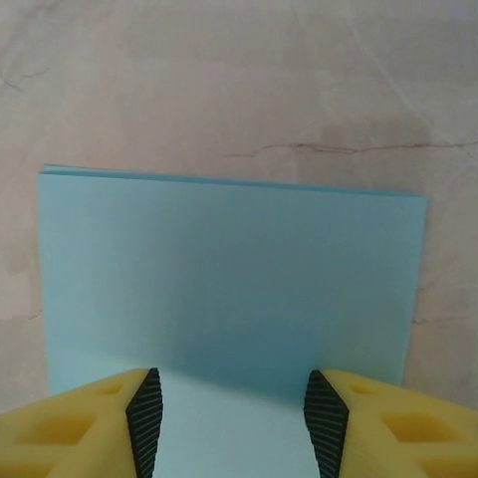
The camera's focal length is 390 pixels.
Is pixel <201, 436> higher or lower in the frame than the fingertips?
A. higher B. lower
B. lower
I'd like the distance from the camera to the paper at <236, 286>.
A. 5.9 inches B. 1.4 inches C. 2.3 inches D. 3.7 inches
D. 3.7 inches
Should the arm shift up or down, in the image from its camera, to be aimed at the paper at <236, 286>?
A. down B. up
B. up
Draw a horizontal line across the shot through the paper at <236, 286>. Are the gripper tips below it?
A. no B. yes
B. yes
